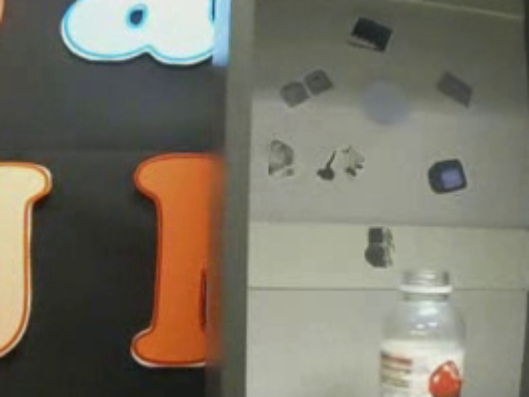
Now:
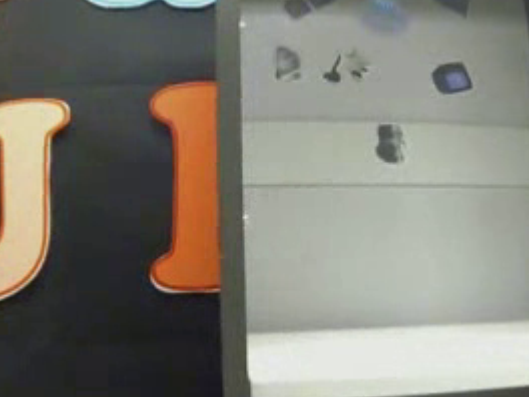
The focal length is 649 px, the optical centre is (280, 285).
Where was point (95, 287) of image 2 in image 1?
[75, 355]
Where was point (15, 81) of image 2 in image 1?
out of view
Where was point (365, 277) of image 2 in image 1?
[346, 377]
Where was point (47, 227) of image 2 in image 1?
[27, 296]
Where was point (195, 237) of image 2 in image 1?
[178, 313]
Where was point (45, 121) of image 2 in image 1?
[25, 188]
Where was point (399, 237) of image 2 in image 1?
[382, 339]
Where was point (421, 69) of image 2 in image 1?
[418, 166]
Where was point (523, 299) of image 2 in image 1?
out of view
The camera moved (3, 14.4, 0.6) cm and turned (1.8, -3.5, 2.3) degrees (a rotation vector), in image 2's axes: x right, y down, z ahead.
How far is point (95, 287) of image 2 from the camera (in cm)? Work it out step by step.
Match in image 1: (75, 355)
Lens distortion: too large to triangulate
Depth by eye ≈ 84.8 cm
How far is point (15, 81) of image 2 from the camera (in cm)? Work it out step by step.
Match in image 1: out of view, so can't triangulate
Depth by eye ≈ 84.0 cm
